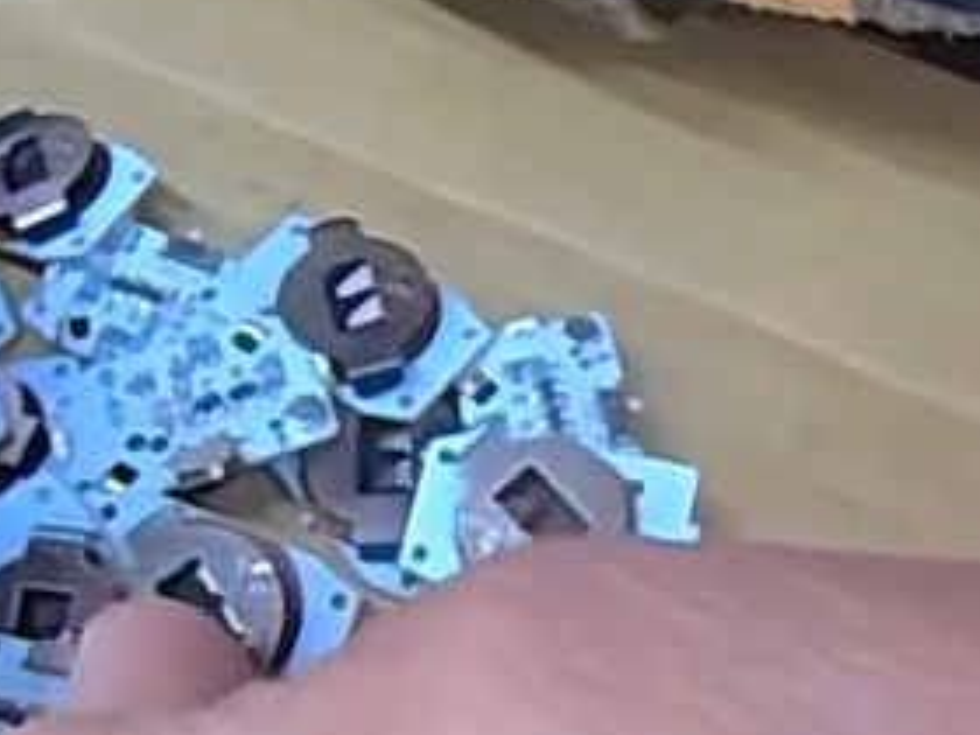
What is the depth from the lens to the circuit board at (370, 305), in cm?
22.1
